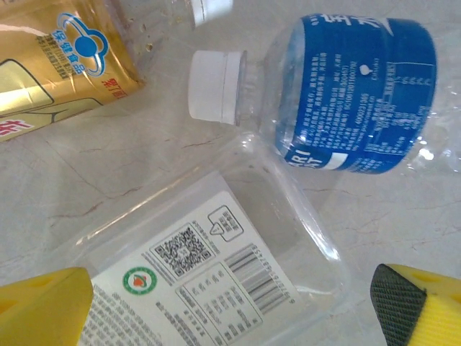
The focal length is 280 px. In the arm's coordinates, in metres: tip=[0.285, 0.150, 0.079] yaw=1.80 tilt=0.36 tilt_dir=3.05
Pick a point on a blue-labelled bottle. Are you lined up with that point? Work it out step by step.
Blue-labelled bottle: at (360, 94)
Spot straight below the gripper: (226, 259)
Offset right in the image ~ 0.046 m
Offset up in the image ~ 0.060 m
Image right, in the arm's axes = (cos(yaw), sin(yaw)) = (cos(1.80), sin(1.80)) = (-0.227, 0.974)
Image up, in the arm's axes = (-sin(yaw), cos(yaw)) = (-0.974, -0.227)
Move = offset right * image right + offset up * image up = 0.046 * (-0.227, 0.974) + 0.060 * (-0.974, -0.227) = (-0.069, 0.031) m
Goal = tip + move = (0.285, 0.150) + (-0.069, 0.031) = (0.216, 0.181) m
Distance to move = sqrt((-0.069)**2 + 0.031**2) = 0.076 m
Lined up (within 0.02 m)? 0.076 >= 0.02, so no
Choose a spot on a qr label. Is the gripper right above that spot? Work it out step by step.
Qr label: at (195, 270)
Spot straight below the gripper: (226, 259)
Offset right in the image ~ -0.012 m
Offset up in the image ~ -0.003 m
Image right, in the arm's axes = (cos(yaw), sin(yaw)) = (cos(1.80), sin(1.80)) = (-0.227, 0.974)
Image up, in the arm's axes = (-sin(yaw), cos(yaw)) = (-0.974, -0.227)
Move = offset right * image right + offset up * image up = -0.012 * (-0.227, 0.974) + (-0.003) * (-0.974, -0.227) = (0.006, -0.011) m
Goal = tip + move = (0.285, 0.150) + (0.006, -0.011) = (0.291, 0.139) m
Distance to move = sqrt(0.006**2 + (-0.011)**2) = 0.013 m
Lined up (within 0.02 m)? 0.013 < 0.02, so yes
